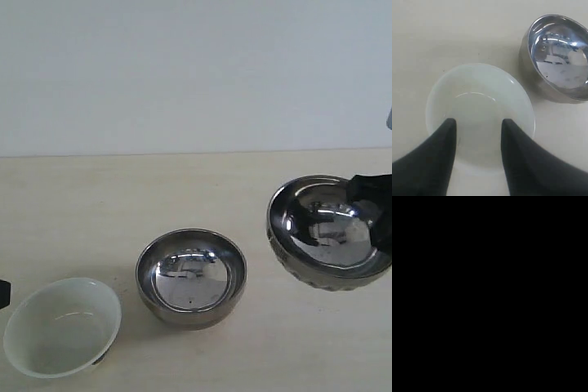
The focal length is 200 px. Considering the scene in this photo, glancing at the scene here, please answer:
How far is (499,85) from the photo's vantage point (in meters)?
0.271

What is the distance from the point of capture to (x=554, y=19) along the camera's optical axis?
31.4 centimetres

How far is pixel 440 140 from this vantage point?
88 mm

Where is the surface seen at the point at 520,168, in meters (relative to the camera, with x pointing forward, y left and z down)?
(0.084, -0.012, 0.029)

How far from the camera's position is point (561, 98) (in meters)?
0.275

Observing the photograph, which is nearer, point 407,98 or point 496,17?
point 407,98

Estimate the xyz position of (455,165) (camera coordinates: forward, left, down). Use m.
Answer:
(0.229, 0.039, 0.075)

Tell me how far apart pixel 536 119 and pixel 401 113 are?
0.191 metres

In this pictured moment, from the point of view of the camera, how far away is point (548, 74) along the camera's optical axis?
31.7cm

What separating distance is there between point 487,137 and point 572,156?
0.437ft

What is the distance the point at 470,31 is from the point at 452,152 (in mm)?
265

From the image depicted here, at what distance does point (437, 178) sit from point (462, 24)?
0.986 feet

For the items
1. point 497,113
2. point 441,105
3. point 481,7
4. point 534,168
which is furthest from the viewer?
point 481,7

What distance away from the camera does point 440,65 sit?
0.955ft

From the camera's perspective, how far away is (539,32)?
12.18 inches

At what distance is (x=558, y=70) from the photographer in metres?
0.323

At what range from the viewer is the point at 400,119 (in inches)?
9.73

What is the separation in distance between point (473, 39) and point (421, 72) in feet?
0.343

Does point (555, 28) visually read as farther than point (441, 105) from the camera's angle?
Yes

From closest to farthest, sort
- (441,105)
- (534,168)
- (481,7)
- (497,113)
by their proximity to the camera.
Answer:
(534,168), (441,105), (497,113), (481,7)

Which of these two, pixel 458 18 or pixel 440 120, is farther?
pixel 458 18

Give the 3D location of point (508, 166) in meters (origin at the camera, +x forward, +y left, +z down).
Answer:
(0.106, -0.010, 0.035)

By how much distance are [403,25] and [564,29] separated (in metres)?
0.254
